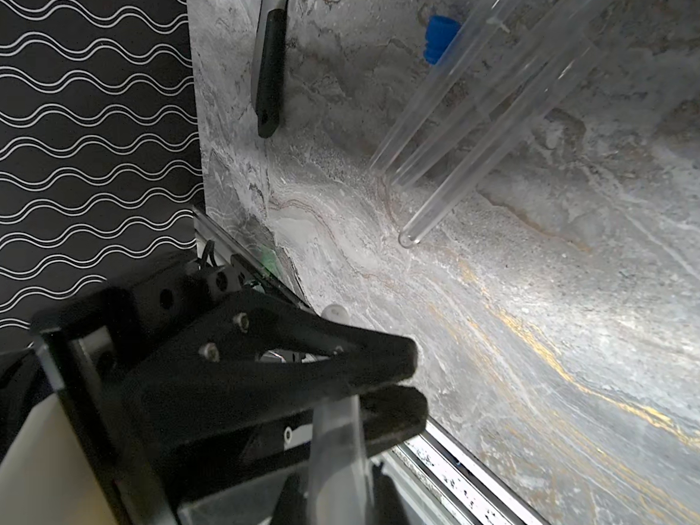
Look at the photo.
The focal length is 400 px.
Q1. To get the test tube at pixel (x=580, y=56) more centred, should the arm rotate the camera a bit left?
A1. no

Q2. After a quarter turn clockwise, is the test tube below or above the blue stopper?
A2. below

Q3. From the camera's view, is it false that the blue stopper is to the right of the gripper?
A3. no

